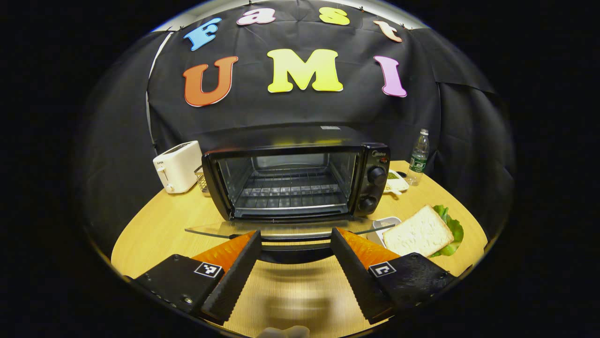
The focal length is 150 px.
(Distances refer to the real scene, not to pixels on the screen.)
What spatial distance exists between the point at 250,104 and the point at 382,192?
63.4 centimetres

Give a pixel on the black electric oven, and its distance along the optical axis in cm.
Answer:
[300, 180], 43.1 cm

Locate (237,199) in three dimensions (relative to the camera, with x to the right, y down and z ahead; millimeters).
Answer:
(-143, 75, 329)

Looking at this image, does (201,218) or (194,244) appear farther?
(201,218)

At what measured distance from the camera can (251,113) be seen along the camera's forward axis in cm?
60.0

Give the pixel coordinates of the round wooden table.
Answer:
[159, 230]

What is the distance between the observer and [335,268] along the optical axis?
8.20 inches

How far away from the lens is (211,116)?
58.1cm

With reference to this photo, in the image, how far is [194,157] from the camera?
498mm

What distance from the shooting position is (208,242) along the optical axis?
10.22 inches

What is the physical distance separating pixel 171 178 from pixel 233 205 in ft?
1.013

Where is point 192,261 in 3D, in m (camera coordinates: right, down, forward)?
(-0.071, 0.069, 0.063)

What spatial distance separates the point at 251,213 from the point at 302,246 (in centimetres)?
19.7

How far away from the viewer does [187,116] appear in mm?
559

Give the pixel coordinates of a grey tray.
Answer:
(386, 223)

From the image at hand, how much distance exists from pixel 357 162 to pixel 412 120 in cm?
74.7

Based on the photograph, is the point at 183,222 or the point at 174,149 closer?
the point at 183,222

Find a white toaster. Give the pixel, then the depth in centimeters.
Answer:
(178, 166), 39.0 centimeters

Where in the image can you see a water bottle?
(418, 157)

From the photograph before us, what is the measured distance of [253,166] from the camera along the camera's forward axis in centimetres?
47.1

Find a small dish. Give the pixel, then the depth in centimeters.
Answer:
[396,183], 41.5 centimeters

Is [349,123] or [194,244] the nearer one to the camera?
[194,244]

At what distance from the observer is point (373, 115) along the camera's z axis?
2.051ft
